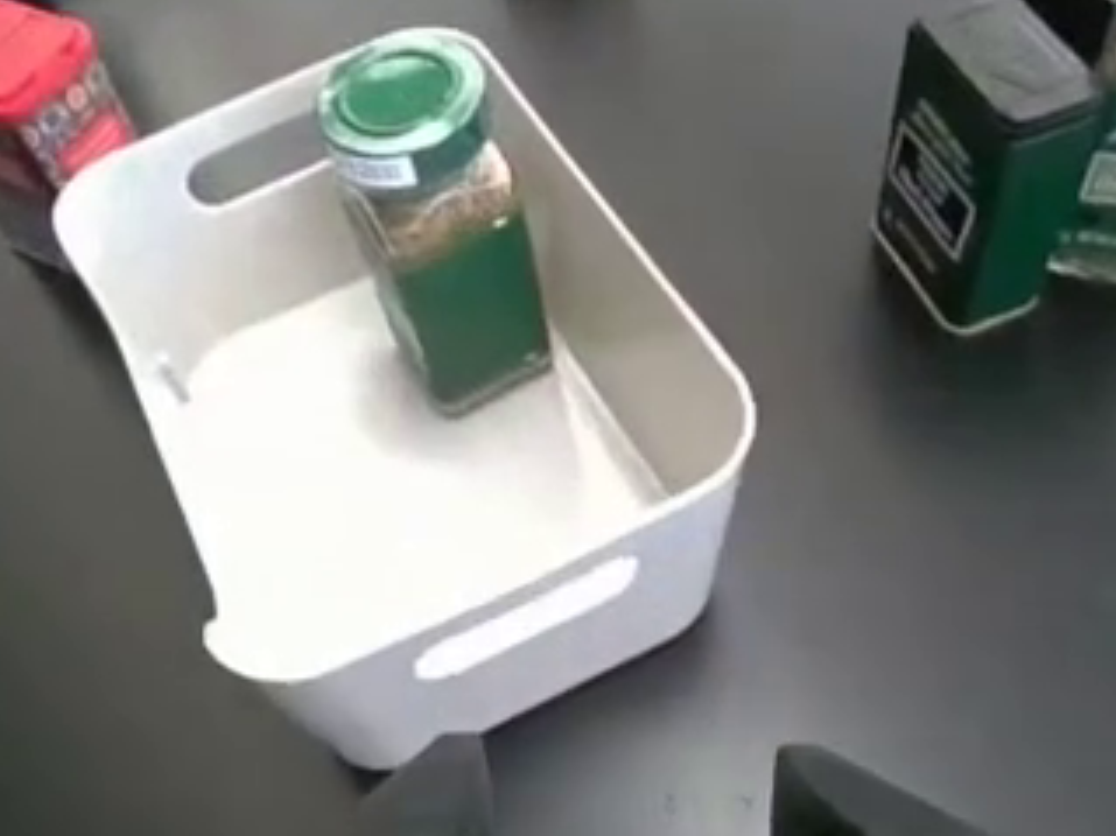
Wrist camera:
**Question:** Is a rightward sweep from the image centre the one that risks meeting the green tin seen at (x=995, y=110)?
**Answer:** yes

**Question:** To push the green tin seen at (x=995, y=110) off the farther of the photo's left and right edges, which side of it do I poke, right or left?
**Answer:** right

